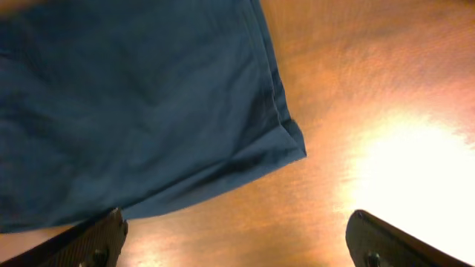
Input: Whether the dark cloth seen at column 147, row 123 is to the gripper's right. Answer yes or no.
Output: no
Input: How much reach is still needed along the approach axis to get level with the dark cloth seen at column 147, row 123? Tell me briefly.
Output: 19.7 cm from the fingertips.
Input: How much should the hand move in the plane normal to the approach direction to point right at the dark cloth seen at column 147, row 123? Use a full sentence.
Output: Move the gripper 10.8 cm to the left and 3.9 cm down.
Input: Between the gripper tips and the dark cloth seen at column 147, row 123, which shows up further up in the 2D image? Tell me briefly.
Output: The dark cloth seen at column 147, row 123 is further up in the 2D image.
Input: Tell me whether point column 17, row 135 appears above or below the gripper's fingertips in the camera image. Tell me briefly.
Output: Point column 17, row 135 appears above the gripper's fingertips in the camera image.
